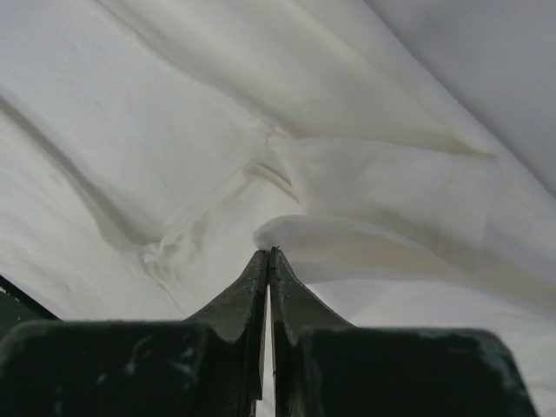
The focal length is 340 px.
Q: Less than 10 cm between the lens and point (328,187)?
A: No
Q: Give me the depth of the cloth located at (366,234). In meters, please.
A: 0.179 m
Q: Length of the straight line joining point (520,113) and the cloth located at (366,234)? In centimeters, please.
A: 8.7 cm
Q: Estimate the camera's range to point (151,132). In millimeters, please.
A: 173 mm
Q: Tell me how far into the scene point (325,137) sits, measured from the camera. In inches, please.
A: 6.3 in
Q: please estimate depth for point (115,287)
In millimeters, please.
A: 241 mm
